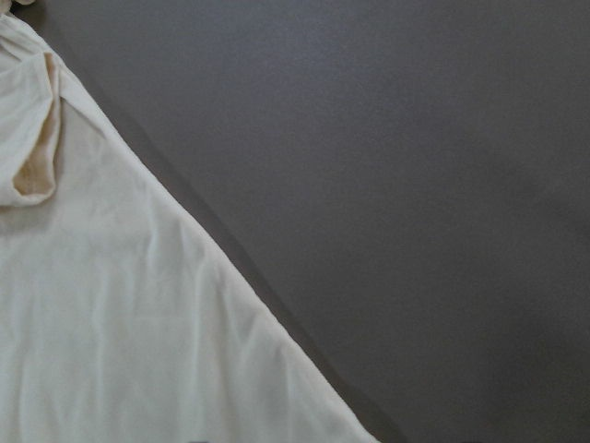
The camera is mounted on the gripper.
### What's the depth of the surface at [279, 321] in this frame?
Around 18.7 cm.

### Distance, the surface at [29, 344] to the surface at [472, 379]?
I'd say 21.4 cm.

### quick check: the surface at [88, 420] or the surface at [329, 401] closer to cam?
The nearer one is the surface at [329, 401].

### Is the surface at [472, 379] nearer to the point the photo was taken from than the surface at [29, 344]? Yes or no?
Yes

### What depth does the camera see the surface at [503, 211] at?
Looks like 16.8 cm.

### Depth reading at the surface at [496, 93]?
Looks like 17.8 cm.

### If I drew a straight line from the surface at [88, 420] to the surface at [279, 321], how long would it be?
It's about 10.3 cm.

